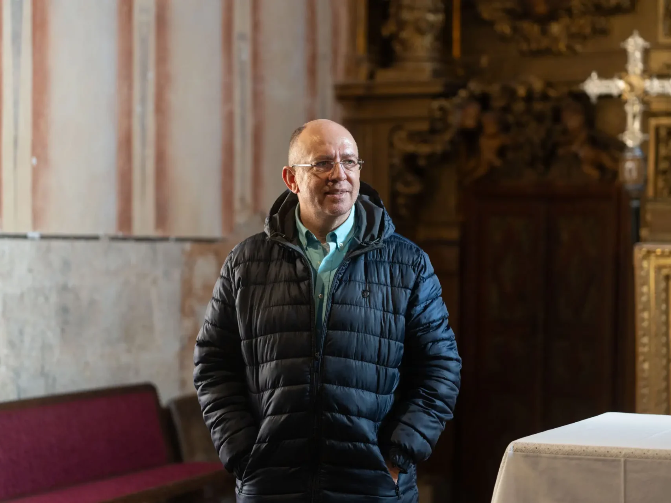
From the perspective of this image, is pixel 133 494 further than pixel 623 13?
No

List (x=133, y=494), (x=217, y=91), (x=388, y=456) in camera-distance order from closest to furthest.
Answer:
(x=388, y=456) < (x=133, y=494) < (x=217, y=91)

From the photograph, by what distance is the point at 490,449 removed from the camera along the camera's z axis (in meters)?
12.6

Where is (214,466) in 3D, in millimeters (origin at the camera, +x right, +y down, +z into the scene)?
(-583, 1037, 9273)

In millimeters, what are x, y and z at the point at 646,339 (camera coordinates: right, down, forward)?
(1525, 432, 9432)

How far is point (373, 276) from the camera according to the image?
541 cm

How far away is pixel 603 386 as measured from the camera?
12.1 m

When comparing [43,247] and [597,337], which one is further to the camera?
[597,337]

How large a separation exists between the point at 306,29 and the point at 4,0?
4228 millimetres

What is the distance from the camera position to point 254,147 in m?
11.4

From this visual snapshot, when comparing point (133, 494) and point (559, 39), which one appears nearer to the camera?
point (133, 494)

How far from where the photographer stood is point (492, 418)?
12537 mm

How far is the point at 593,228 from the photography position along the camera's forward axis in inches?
481

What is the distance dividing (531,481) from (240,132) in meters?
6.63

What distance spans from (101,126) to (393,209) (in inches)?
141

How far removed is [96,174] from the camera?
918 cm

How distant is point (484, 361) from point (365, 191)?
676cm

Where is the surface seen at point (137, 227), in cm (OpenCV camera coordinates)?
(-100, -12, 966)

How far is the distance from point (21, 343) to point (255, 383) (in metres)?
3.07

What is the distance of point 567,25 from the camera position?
1229cm

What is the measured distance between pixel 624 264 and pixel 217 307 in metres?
6.74

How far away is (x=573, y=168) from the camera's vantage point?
1235 cm

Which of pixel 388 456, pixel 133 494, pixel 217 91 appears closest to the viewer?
pixel 388 456
